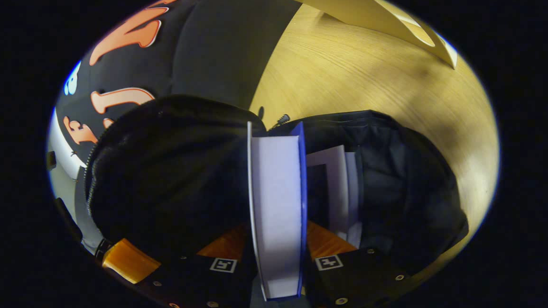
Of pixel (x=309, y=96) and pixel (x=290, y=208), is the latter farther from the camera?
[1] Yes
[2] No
[2] No
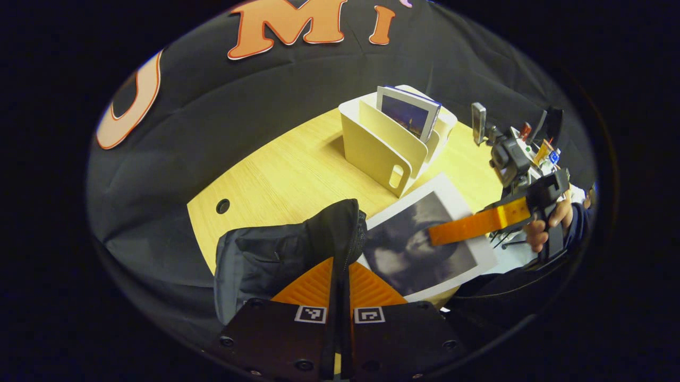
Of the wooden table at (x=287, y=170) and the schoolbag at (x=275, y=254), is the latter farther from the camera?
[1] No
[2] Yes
[1] No
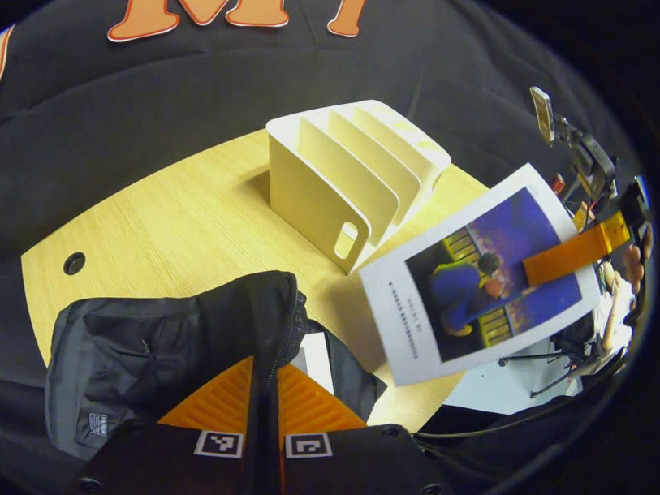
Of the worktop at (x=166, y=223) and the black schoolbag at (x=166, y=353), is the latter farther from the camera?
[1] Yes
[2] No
[2] No
